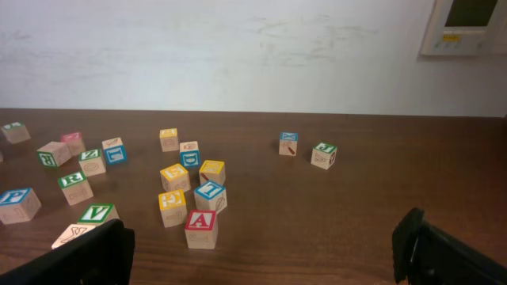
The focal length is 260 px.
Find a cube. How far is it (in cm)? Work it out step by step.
Position in the image: (20, 203)
Opposite edges: (17, 189), (22, 222)
Size in pixels = √((22 - 17)² + (222 - 189)²) = 33 px
Real size ≈ 4.2 cm
Distance from the camera = focal length × real size / size in pixels = 260 × 4.2 / 33 = 33.1 cm
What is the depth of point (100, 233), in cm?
7.6
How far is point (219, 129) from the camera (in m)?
0.553
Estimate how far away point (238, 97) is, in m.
0.620
